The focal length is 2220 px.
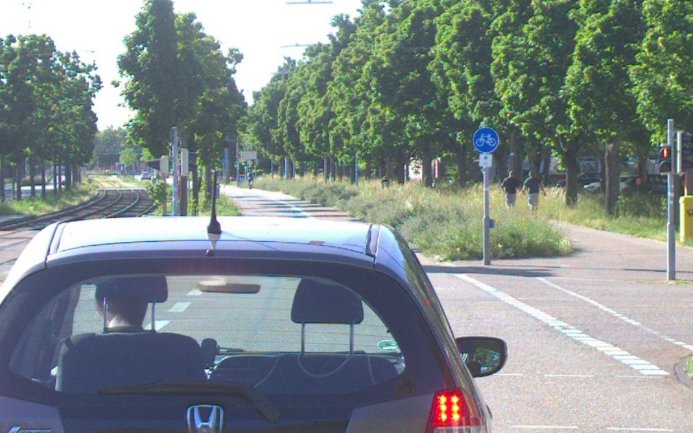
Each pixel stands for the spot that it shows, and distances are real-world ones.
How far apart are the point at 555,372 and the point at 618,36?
4445 cm

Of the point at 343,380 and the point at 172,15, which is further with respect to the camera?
the point at 172,15

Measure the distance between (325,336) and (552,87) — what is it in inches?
2764

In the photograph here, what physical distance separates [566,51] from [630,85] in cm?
1229

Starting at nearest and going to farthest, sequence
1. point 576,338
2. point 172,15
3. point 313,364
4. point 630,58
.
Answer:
point 313,364, point 576,338, point 172,15, point 630,58

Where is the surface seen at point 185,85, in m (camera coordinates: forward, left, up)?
(56.44, 4.08, 3.31)

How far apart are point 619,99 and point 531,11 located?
12.4 m

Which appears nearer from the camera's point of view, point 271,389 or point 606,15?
point 271,389

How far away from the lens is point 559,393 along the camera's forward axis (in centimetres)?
1973

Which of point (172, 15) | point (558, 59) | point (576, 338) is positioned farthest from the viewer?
point (558, 59)

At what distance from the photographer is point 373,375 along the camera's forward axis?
7178mm

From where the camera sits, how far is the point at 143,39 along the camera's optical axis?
57126 mm

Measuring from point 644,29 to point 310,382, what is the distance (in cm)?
5907

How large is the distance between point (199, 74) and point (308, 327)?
49.6 meters

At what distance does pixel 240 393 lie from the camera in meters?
7.94

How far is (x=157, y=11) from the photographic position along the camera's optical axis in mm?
56685

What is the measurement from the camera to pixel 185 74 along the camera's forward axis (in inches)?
2221

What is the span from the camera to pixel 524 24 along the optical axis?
77827mm

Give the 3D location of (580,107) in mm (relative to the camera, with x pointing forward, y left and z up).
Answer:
(76867, -8093, 3756)

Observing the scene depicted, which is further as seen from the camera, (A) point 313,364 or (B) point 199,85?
(B) point 199,85

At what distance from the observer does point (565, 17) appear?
7557 centimetres

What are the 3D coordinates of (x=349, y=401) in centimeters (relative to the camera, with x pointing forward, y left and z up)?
(671, -1, -56)

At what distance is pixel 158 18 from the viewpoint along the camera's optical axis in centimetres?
5688
